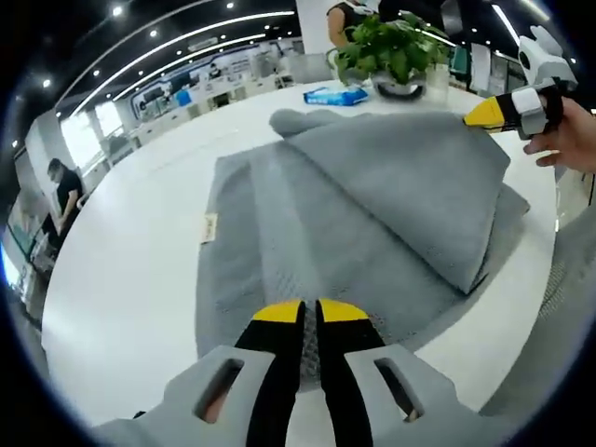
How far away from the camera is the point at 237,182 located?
0.835 ft

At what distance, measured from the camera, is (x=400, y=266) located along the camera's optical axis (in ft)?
0.44

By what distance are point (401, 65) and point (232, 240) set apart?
20.91 inches

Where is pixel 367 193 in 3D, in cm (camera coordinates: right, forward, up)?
(6.0, 18.6, 2.2)

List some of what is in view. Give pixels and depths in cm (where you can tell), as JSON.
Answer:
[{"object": "potted plant", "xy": [396, 51]}, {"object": "round white table", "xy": [121, 279]}, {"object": "small tag", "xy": [209, 228], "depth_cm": 19.7}, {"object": "person", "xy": [63, 191]}, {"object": "grey towel", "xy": [372, 223], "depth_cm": 16.7}]

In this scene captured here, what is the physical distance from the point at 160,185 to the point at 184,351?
1.063 ft

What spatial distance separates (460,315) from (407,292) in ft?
0.16

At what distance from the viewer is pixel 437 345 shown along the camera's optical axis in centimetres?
8.6

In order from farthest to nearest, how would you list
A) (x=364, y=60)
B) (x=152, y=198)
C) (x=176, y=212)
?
(x=364, y=60) → (x=152, y=198) → (x=176, y=212)

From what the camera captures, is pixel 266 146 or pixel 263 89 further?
pixel 263 89

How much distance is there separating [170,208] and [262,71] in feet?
10.77

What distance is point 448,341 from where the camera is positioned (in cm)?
8.5

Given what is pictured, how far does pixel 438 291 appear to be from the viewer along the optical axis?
11.2cm

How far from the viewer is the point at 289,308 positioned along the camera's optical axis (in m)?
0.10

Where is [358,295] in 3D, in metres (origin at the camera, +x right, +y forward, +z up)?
(0.036, 0.124, -0.054)

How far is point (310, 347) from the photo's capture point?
0.10 m

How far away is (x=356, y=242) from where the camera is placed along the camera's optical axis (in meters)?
0.16

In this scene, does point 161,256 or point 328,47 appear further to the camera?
point 328,47
